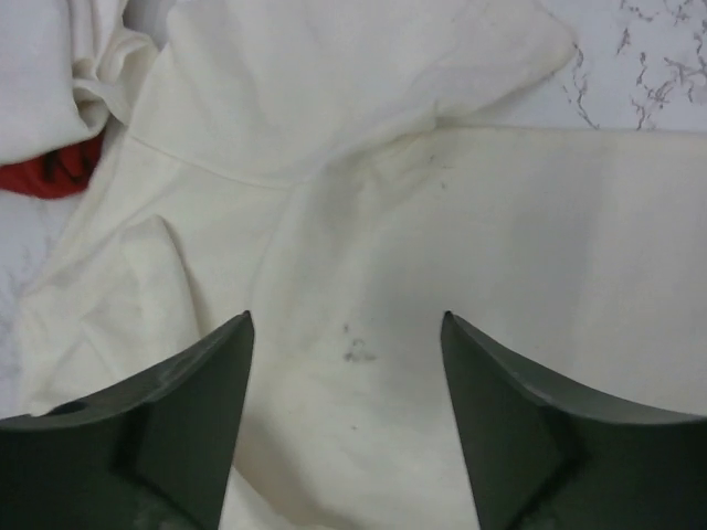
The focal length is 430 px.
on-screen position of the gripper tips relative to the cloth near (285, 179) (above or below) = below
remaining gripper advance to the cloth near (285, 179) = 10 centimeters
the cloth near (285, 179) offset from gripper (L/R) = left 3 centimeters
